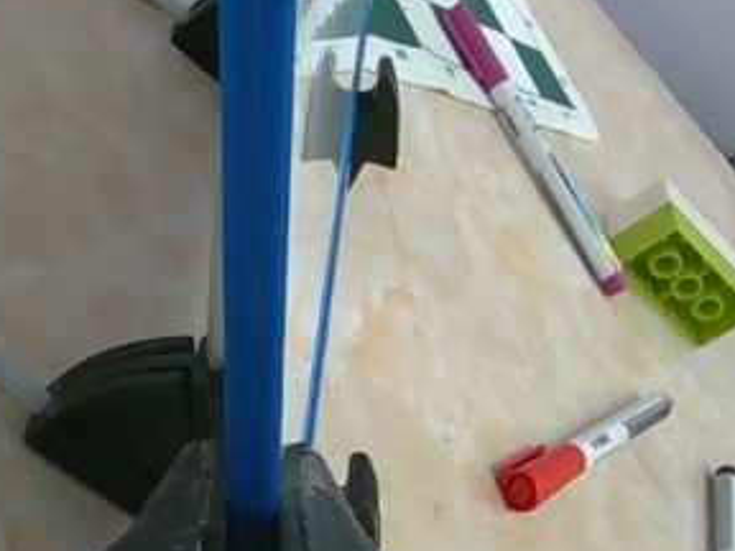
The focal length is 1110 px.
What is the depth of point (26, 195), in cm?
23.3
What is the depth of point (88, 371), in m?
0.196
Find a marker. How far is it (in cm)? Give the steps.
Location: (458, 19)
Edge pixels: (451, 10), (620, 292)
Span in pixels = √((620 - 451)² + (292 - 10)²) = 329 px
True span ≈ 14.0 cm
Depth = focal length × true span / span in pixels = 1110 × 14.0 / 329 = 47.2 cm
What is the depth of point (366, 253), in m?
0.324
